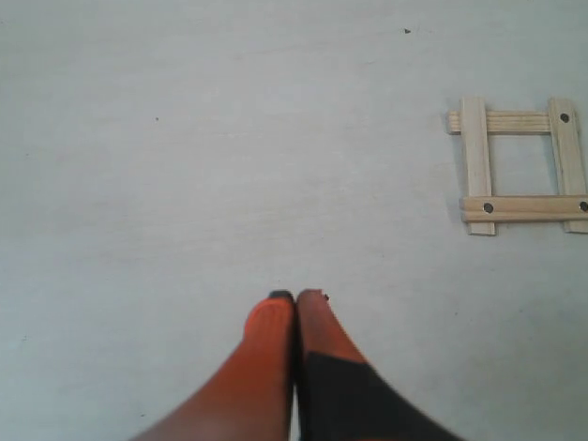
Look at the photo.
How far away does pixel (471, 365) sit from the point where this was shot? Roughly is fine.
~31 cm
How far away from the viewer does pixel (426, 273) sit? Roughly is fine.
~33 cm
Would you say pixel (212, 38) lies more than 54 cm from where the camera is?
no
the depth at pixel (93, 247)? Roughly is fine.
~31 cm
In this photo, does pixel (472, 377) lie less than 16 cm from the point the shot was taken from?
no
